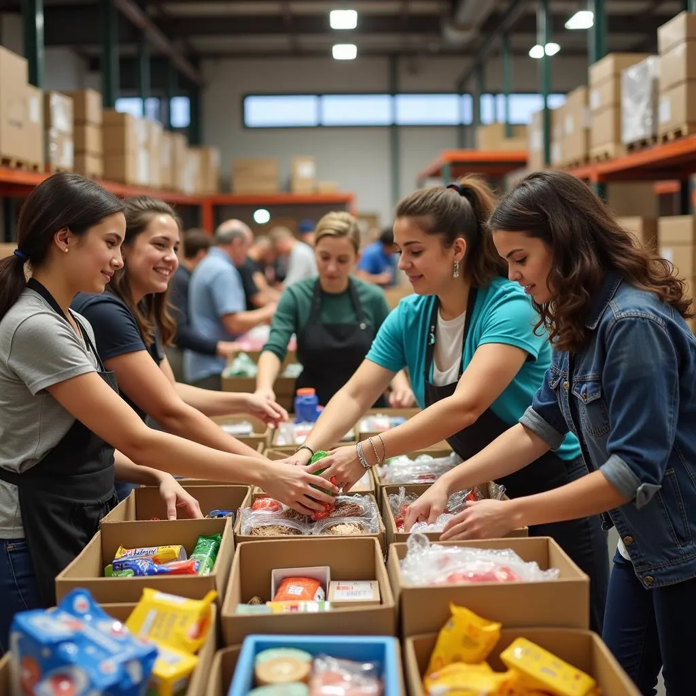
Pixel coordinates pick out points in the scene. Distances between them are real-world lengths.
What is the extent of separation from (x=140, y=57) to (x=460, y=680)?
1120cm

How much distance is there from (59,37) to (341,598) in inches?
449

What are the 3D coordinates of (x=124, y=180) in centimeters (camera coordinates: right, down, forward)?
(-231, -173, 814)

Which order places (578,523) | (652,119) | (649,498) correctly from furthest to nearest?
1. (652,119)
2. (578,523)
3. (649,498)

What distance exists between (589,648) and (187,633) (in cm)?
71

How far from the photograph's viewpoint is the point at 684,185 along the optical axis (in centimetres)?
630

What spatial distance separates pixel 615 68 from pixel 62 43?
832 centimetres

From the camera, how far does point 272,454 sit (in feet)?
8.45

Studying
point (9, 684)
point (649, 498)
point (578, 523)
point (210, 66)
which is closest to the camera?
point (9, 684)

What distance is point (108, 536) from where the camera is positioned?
183 cm

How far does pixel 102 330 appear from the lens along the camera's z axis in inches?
84.2

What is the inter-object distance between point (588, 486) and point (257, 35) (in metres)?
12.4

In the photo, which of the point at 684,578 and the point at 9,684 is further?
the point at 684,578

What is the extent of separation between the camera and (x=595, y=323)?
1598 millimetres

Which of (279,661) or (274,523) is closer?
(279,661)

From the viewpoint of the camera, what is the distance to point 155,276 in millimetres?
2562

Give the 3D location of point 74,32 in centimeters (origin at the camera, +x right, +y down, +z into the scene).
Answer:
(-384, -442, 1105)

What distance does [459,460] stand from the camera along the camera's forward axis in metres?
2.50

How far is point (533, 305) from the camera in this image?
6.49ft

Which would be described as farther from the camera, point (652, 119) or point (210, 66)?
point (210, 66)

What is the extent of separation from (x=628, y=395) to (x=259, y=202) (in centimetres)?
1287

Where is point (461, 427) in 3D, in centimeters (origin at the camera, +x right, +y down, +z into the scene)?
(32, 22, 220)

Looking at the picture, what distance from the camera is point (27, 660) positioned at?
1.15 metres
